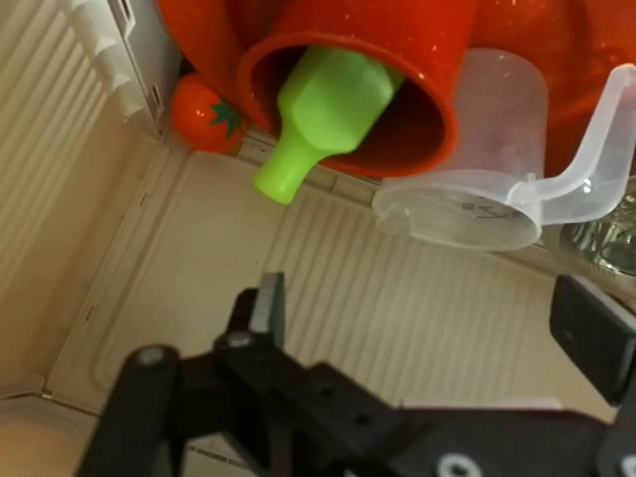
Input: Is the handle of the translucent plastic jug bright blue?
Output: No, the handle of the jug is translucent and whitish, like its body.
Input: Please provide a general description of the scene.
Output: The photograph looks into a pale, ribbed plastic container with several items gathered along one side. Among them are glossy, vividly coloured objects, a clear plastic vessel and part of a shiny transparent item at the edge. Dark mechanical gripper parts occupy the foreground.
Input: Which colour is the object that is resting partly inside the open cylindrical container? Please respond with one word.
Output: Green
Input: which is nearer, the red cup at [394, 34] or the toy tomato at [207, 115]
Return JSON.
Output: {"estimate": "red cup"}
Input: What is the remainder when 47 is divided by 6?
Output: The remainder is five.
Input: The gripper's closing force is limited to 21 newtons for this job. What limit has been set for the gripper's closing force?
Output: The gripper's closing force is limited to 21 newtons.
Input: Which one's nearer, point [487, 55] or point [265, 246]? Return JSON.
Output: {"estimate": "point [487, 55]"}
